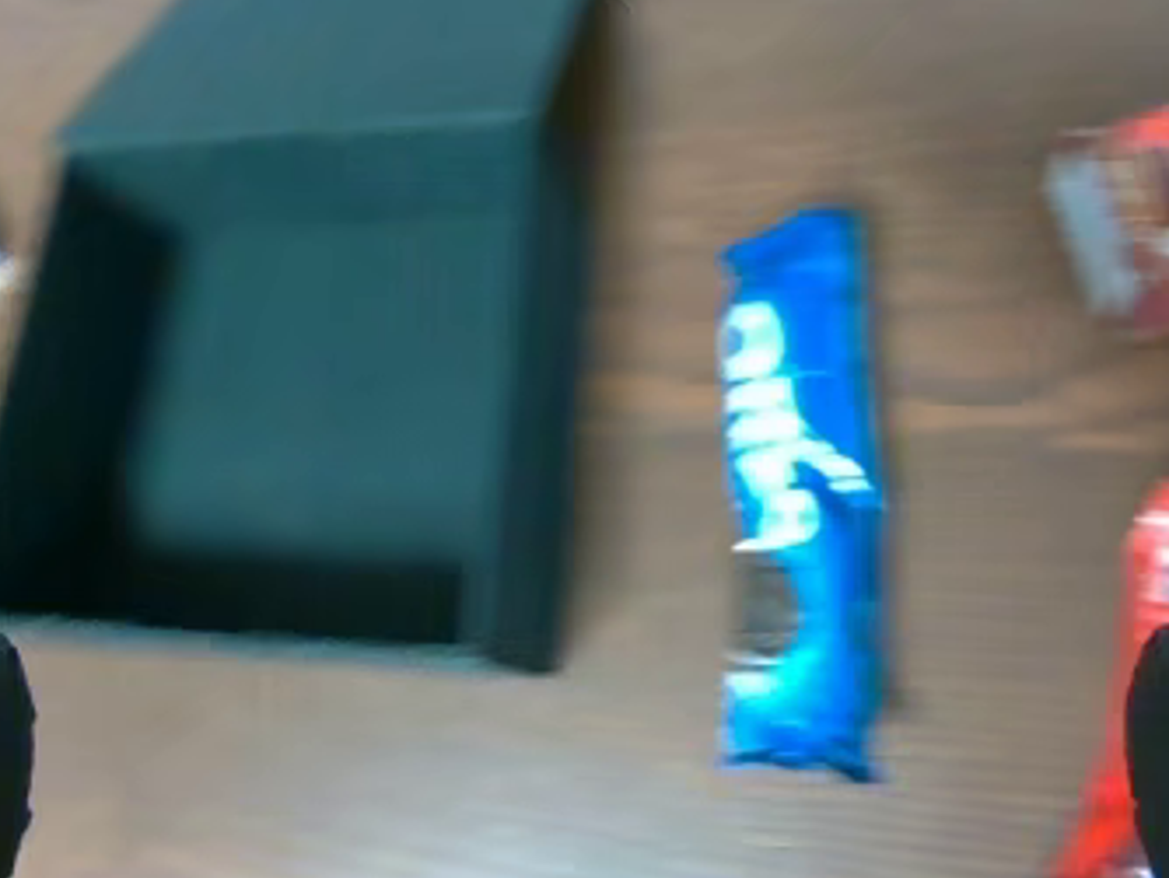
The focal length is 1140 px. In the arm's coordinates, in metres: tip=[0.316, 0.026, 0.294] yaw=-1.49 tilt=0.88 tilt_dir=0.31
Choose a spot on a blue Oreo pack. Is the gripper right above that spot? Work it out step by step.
Blue Oreo pack: at (803, 687)
Spot straight below the gripper: (817, 784)
Gap right in the image ~ 0.001 m
Gap up in the image ~ 0.026 m
Image right, in the arm's axes = (cos(yaw), sin(yaw)) = (cos(-1.49), sin(-1.49)) = (0.081, -0.997)
Image up, in the arm's axes = (-sin(yaw), cos(yaw)) = (0.997, 0.081)
Move = gap right * image right + gap up * image up = 0.001 * (0.081, -0.997) + 0.026 * (0.997, 0.081) = (0.026, 0.001) m
New position = tip + move = (0.316, 0.026) + (0.026, 0.001) = (0.342, 0.027) m
Distance to move = sqrt(0.026**2 + 0.001**2) = 0.026 m
Lined up (within 0.02 m)? 0.026 >= 0.02, so no
